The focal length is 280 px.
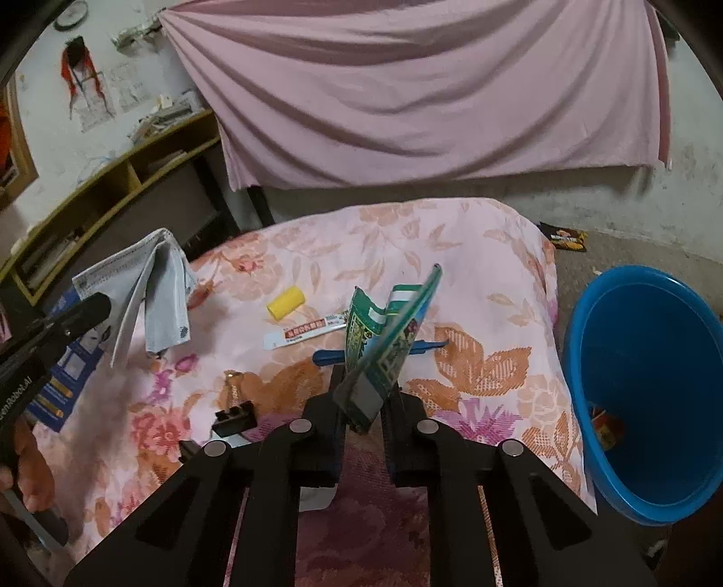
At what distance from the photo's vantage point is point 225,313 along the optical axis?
22.1cm

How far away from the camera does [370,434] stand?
12.1 centimetres

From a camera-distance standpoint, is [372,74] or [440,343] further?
[372,74]

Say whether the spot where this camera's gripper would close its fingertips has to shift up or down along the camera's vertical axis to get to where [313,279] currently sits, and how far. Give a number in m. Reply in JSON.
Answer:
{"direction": "up", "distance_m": 0.055}

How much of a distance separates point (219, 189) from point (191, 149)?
0.40 meters

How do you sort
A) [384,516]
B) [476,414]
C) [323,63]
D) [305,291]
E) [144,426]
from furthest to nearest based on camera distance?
[323,63] → [305,291] → [144,426] → [476,414] → [384,516]

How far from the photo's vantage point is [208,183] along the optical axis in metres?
1.23

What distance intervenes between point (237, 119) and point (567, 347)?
118.2cm

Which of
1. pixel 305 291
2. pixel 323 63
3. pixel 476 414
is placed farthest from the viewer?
pixel 323 63

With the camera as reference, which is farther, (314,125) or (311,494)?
(314,125)

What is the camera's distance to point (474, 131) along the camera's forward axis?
0.71 m

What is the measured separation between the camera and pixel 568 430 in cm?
9.8

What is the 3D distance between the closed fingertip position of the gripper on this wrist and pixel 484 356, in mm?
66

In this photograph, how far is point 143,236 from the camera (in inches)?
37.36

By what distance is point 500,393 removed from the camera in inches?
4.58

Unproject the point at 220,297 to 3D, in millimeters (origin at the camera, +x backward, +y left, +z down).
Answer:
(-240, 130, -3)

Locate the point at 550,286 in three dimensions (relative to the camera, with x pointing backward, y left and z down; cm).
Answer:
(-23.6, -19.6, -1.5)

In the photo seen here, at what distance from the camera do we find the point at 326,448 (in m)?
0.07

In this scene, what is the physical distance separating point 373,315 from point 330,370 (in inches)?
2.48

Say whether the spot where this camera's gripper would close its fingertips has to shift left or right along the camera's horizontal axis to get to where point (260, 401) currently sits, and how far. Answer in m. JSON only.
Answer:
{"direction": "left", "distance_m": 0.057}

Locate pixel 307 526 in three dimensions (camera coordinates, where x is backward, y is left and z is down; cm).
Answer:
(-9.0, 2.2, 9.9)

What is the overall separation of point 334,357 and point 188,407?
10.4cm

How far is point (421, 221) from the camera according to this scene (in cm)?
23.3

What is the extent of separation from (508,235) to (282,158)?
974 mm

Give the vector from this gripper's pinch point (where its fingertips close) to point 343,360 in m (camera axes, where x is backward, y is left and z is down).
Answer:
(-0.030, 0.010, -0.002)

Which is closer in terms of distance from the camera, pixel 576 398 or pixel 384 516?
pixel 384 516

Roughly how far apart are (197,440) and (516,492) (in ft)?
0.53
